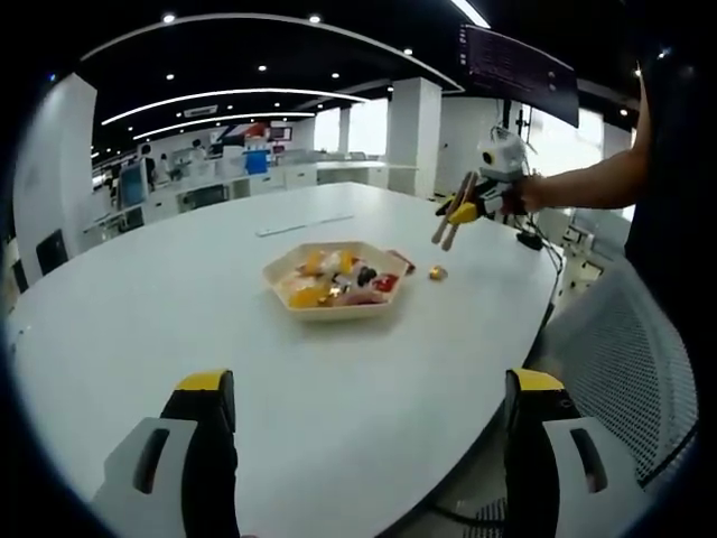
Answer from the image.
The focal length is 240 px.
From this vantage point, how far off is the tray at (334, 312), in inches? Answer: approximately 11.0 in
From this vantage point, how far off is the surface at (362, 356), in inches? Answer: approximately 9.8 in
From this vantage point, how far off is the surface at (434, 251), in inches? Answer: approximately 20.2 in
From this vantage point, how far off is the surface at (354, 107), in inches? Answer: approximately 199.4 in
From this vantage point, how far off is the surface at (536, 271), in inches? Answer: approximately 17.8 in
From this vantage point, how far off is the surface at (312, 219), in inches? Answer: approximately 26.7 in
